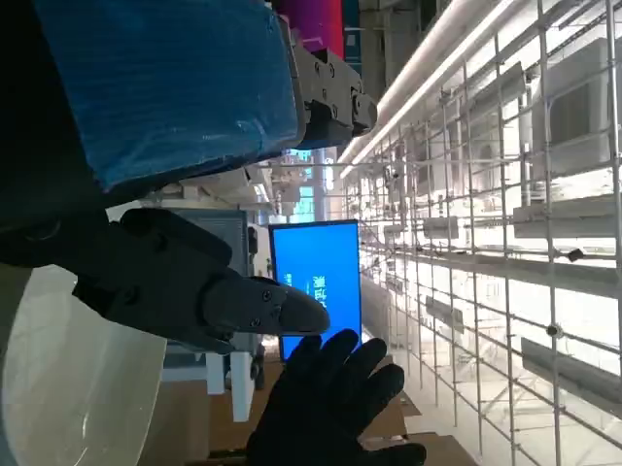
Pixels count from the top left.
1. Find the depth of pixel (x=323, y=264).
Around 147.1 cm.
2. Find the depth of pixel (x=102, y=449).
Around 33.3 cm.
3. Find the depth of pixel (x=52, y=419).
Around 28.3 cm.
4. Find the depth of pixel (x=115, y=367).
Around 38.8 cm.
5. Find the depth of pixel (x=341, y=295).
Around 149.3 cm.
